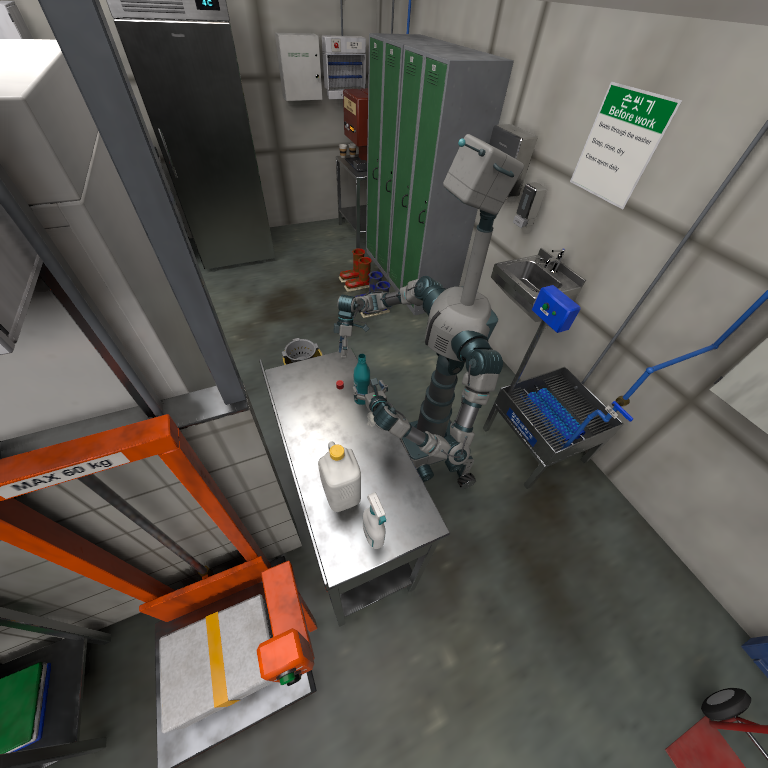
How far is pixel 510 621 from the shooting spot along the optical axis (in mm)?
1789

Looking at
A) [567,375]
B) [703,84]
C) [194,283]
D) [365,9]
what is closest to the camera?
[194,283]

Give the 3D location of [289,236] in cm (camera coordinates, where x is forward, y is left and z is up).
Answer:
(423.9, 112.3, 175.3)

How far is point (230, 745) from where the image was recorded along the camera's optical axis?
1.455 meters

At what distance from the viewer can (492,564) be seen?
6.431 ft

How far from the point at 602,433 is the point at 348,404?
148.3 centimetres

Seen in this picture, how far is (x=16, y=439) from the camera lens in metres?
0.919

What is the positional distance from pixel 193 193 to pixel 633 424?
3796 mm

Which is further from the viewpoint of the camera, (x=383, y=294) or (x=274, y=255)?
(x=274, y=255)

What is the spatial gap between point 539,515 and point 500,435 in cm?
57.8

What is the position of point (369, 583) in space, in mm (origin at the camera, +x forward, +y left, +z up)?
(1717, 70, -960)

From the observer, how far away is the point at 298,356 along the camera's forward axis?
106.46 inches

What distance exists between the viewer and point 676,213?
1597mm

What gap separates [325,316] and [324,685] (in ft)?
8.583

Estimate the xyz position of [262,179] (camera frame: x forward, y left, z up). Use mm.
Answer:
(3964, 1350, 2273)

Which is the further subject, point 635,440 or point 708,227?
point 635,440

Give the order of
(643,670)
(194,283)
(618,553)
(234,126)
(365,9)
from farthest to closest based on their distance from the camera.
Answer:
(365,9) → (234,126) → (618,553) → (643,670) → (194,283)

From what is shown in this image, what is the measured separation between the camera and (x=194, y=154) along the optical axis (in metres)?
2.928

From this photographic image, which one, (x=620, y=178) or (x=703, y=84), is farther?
(x=620, y=178)

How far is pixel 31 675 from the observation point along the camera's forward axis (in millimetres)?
1357

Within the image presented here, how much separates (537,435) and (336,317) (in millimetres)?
2035

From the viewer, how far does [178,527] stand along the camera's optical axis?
132.6 centimetres

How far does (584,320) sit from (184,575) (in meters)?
2.551
